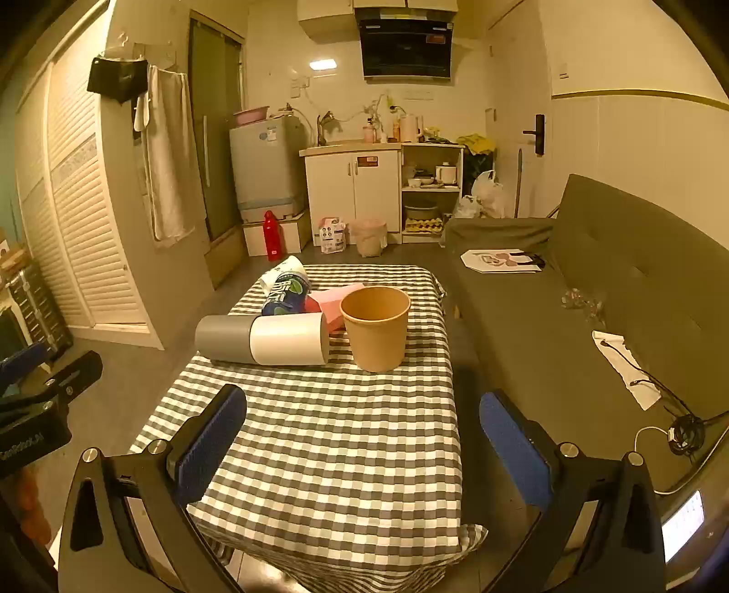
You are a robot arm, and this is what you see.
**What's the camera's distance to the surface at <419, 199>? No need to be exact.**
Approximately 2146 mm

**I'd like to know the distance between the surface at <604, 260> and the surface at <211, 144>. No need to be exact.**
Approximately 2303 mm

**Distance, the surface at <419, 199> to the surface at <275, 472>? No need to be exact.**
Approximately 2237 mm

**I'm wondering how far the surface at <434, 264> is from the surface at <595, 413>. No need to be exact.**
Approximately 1491 mm

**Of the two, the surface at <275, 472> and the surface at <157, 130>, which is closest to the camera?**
The surface at <275, 472>

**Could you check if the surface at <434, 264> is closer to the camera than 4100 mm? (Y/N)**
Y

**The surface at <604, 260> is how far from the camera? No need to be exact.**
Approximately 716 mm

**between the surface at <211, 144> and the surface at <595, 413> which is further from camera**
The surface at <211, 144>

